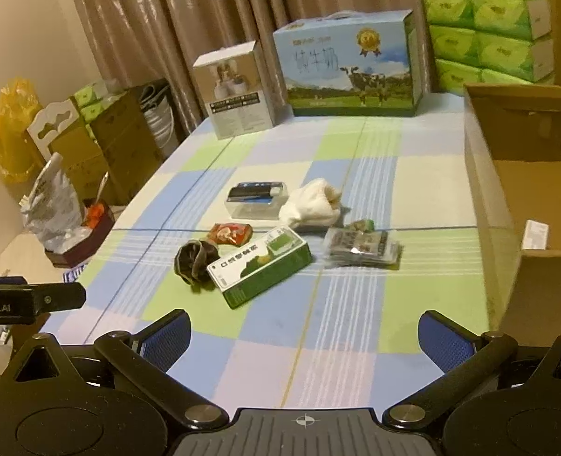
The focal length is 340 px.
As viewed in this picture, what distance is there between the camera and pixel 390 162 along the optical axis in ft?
1.737

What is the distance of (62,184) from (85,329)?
913 millimetres

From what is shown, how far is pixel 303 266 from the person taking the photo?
411 mm

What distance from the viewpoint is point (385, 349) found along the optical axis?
0.300 m

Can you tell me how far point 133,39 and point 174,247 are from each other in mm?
1609

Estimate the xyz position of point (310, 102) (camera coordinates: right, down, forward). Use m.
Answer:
(0.061, -0.266, 0.711)

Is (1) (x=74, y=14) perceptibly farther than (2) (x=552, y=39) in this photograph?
Yes

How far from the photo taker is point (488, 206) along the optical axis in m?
0.289

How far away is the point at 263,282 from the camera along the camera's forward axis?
393 mm

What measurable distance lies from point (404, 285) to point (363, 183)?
19.8cm

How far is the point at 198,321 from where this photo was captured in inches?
15.21

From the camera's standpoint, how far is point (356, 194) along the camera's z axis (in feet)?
1.607

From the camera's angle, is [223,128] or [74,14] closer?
[223,128]

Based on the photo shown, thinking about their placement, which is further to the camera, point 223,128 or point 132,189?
point 132,189

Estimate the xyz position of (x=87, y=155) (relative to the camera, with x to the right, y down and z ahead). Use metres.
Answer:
(-0.735, -0.270, 1.164)

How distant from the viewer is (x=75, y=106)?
4.539 ft

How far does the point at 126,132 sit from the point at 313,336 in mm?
1287
